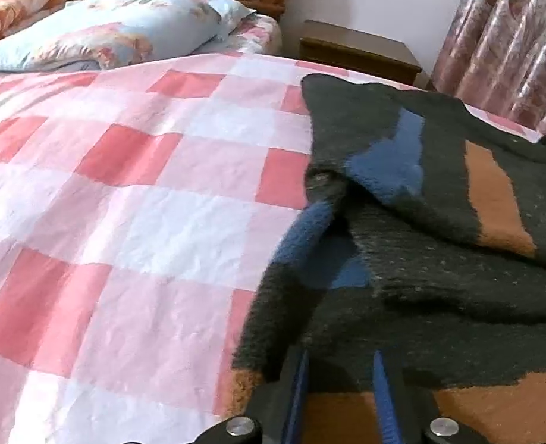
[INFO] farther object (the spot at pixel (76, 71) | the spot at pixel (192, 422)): the spot at pixel (76, 71)
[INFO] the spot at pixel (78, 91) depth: 27.4 centimetres
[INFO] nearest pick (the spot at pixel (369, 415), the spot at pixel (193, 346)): the spot at pixel (369, 415)
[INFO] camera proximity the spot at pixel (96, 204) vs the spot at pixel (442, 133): the spot at pixel (96, 204)
